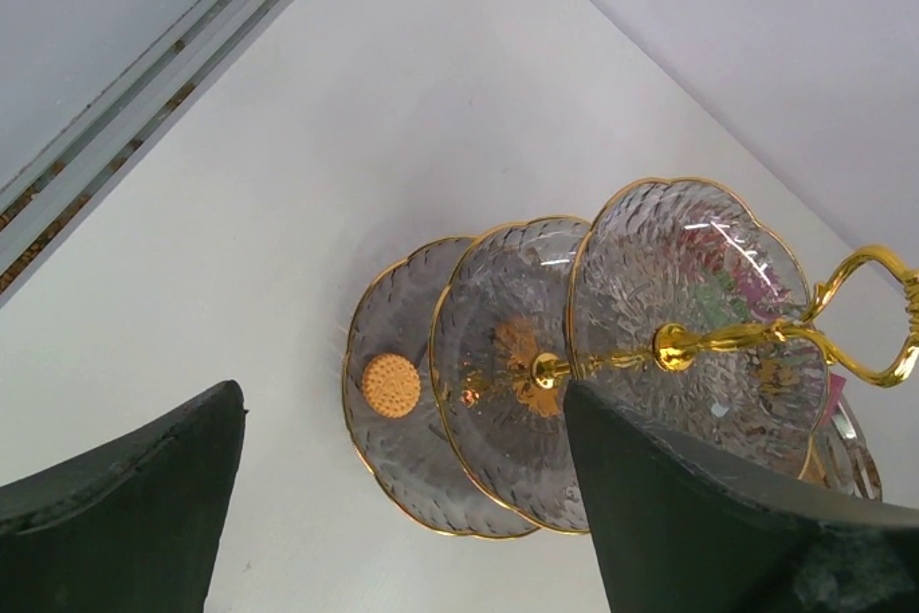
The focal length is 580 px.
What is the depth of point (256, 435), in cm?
41.6
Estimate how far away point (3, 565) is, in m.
0.060
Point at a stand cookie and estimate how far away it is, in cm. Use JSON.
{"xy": [389, 384], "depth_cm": 44.6}
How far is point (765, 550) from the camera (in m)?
0.067
